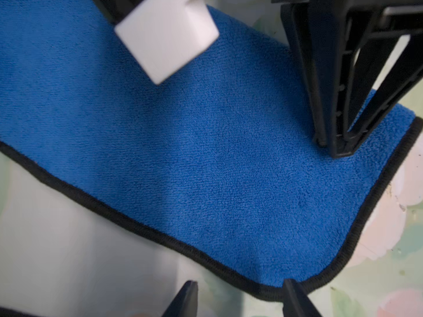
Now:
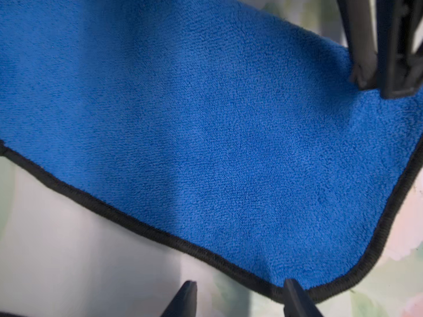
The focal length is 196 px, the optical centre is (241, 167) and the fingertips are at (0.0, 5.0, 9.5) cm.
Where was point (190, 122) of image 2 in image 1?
[181, 126]
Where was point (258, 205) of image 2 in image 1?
[243, 207]
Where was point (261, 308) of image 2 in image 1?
[246, 304]
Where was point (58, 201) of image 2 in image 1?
[52, 196]
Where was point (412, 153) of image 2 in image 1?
[384, 167]
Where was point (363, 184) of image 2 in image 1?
[339, 191]
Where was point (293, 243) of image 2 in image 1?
[274, 244]
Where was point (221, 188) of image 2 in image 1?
[208, 189]
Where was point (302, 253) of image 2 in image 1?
[281, 253]
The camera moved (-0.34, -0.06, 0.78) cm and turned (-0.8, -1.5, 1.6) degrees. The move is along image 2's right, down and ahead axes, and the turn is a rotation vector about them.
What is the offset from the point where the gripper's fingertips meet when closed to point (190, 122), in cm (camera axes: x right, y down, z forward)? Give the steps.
In image 1: (181, 126)
Lens distortion: small
With the camera's turn undone = (181, 126) rotated by (0.8, 1.5, -1.6) degrees = (185, 125)
Parallax in x = 185 − 190 = -5 px, too small to triangulate
Depth ≈ 12.7 cm
Right of the camera ≈ -3.3 cm
Down from the camera ≈ -2.7 cm
From the fingertips = (right, down, depth) − fingertips = (-3.3, -2.7, 12.7) − (0.0, 5.0, 9.5) = (-3.3, -7.7, 3.2) cm
Between the fingers? no
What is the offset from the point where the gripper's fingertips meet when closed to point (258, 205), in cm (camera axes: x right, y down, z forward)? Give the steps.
In image 1: (243, 207)
Lens distortion: small
With the camera's turn undone = (243, 207) rotated by (0.8, 1.5, -1.6) degrees = (249, 204)
Parallax in x = 249 − 258 = -9 px, too small to triangulate
Depth ≈ 12.3 cm
Right of the camera ≈ 1.1 cm
Down from the camera ≈ 2.2 cm
From the fingertips = (right, down, depth) − fingertips = (1.1, 2.2, 12.3) − (0.0, 5.0, 9.5) = (1.1, -2.8, 2.8) cm
Between the fingers? no
